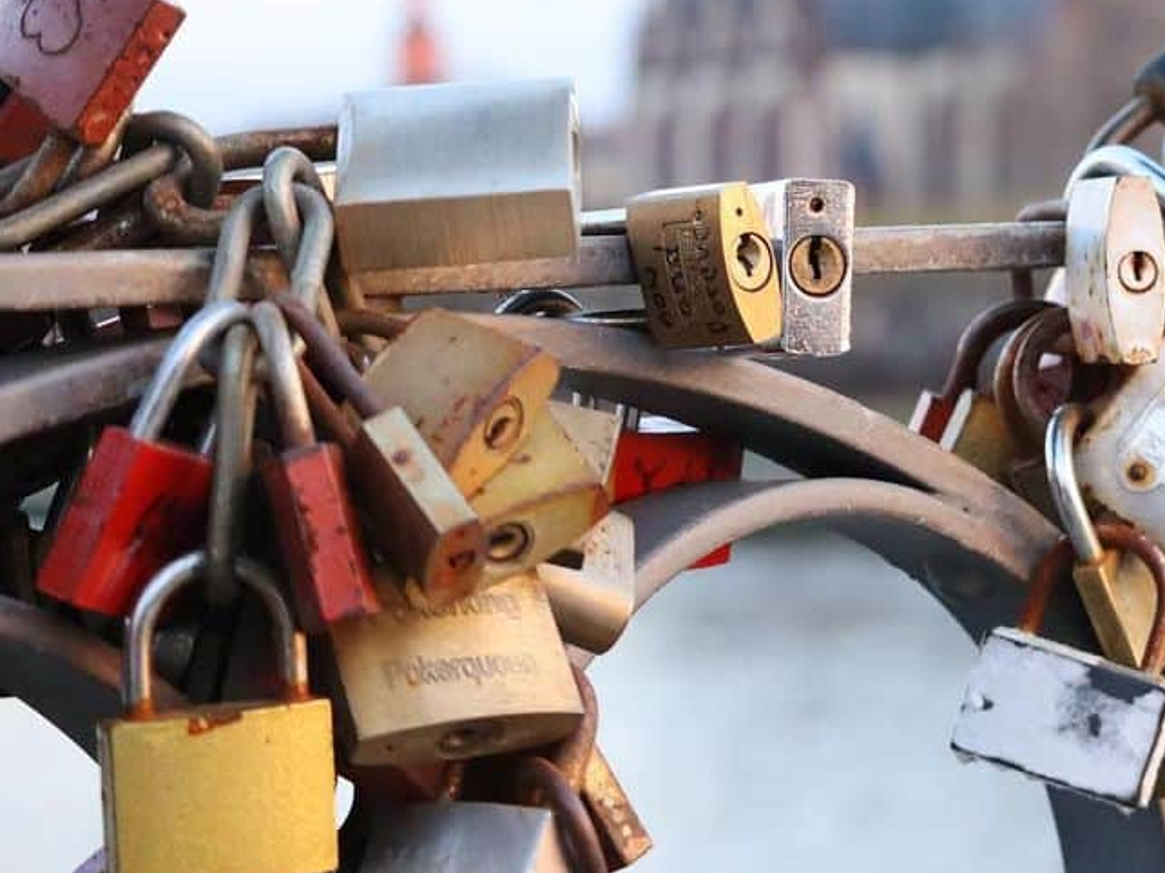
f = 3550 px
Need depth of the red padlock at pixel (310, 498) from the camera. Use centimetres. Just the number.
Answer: 71.2
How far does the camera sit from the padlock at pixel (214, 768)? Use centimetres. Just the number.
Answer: 70.8
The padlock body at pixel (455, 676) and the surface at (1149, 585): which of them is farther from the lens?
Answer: surface at (1149, 585)
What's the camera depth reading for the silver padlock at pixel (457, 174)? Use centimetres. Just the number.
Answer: 76.4
